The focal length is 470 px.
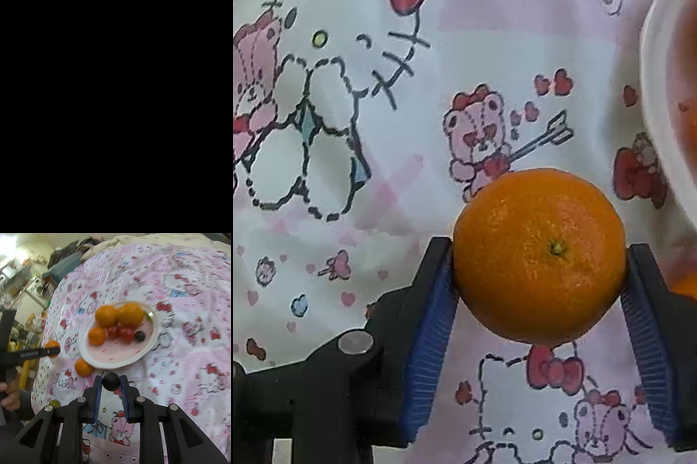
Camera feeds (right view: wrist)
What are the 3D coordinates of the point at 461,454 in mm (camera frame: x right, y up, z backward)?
(-4, -86, -167)

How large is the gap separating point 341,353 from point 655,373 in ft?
0.19

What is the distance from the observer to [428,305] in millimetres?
97

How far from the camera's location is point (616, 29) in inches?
7.20

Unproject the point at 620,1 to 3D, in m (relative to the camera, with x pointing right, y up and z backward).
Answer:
(0.068, 0.102, -0.184)

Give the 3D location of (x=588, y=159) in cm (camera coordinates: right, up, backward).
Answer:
(4.9, 2.8, -18.1)

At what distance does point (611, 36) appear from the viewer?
18.2 cm

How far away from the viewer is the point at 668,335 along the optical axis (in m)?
0.08

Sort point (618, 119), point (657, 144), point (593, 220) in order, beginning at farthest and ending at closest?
point (618, 119), point (657, 144), point (593, 220)

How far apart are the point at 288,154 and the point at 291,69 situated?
35 millimetres

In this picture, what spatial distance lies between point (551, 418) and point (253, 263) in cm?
12.7

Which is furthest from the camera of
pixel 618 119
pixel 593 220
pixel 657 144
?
pixel 618 119

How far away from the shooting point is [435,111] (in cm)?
18.2

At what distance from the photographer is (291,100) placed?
17.6 centimetres

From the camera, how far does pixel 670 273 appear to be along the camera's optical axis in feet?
0.58

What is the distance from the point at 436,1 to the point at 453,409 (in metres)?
0.17

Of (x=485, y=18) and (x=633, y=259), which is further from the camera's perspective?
(x=485, y=18)

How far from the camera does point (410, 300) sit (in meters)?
0.10

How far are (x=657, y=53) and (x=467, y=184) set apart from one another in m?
0.10

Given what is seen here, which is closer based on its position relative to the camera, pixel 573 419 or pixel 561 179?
pixel 561 179

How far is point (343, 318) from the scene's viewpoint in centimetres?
17.3

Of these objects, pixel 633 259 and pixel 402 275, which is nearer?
pixel 633 259

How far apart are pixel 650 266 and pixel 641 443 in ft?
0.36
